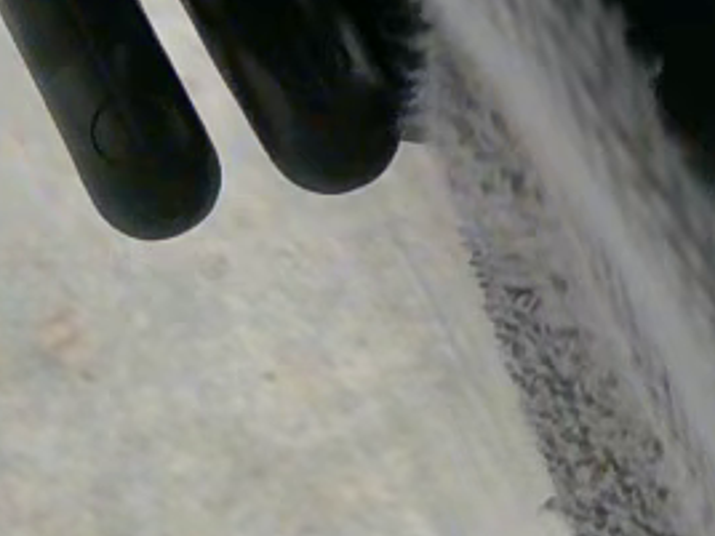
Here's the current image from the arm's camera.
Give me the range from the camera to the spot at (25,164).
74.9 centimeters.
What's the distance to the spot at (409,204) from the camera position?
77.5 centimeters.
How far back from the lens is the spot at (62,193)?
74.7 centimeters.
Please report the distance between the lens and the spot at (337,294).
75.9 centimeters.
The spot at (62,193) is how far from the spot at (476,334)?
30.8 centimeters.
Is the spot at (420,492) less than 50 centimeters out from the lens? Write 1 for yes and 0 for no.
0
